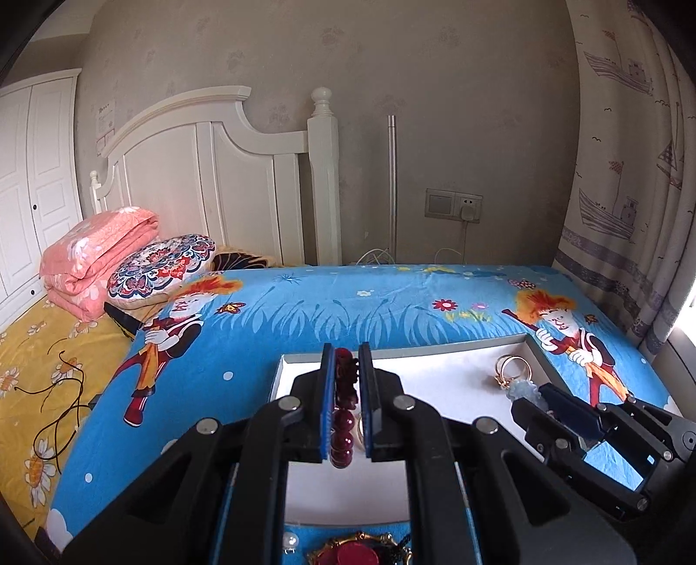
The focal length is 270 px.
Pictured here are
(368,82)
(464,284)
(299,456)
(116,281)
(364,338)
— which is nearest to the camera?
(299,456)

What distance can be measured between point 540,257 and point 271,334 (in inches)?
34.26

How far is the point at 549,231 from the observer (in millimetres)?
692

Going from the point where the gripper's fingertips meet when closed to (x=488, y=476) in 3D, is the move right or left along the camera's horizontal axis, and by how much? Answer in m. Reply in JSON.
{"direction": "right", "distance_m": 0.032}

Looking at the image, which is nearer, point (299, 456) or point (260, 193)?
point (299, 456)

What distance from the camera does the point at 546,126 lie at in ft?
1.772

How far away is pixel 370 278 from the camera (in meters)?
0.469

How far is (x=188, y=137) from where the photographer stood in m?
0.761

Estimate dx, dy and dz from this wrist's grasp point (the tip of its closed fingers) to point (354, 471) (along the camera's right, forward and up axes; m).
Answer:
(0.006, 0.052, -0.117)

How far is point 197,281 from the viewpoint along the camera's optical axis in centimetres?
47.2

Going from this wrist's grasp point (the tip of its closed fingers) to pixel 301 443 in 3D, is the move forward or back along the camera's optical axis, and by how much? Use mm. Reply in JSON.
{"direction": "back", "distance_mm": 70}

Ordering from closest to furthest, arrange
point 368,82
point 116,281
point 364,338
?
point 364,338 < point 116,281 < point 368,82

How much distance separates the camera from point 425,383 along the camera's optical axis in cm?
25.8

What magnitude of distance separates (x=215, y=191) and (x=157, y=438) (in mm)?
872

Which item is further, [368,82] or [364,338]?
[368,82]

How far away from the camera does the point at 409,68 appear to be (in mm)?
574

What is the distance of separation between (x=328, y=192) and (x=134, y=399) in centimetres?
69.5

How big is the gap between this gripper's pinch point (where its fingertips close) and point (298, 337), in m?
0.224

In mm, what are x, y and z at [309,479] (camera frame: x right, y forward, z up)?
(-31, 176, -157)

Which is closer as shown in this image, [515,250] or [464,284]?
[464,284]

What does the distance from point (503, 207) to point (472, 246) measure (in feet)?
0.546

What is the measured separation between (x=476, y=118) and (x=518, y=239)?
40.4 centimetres

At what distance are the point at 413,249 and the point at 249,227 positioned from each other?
1.846ft

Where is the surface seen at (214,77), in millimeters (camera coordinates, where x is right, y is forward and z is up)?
(-490, 672, 769)

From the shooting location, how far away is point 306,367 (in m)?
0.270

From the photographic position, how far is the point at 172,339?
32.6 cm

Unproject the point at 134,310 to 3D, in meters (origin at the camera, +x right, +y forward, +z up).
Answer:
(-0.559, 0.540, -0.065)
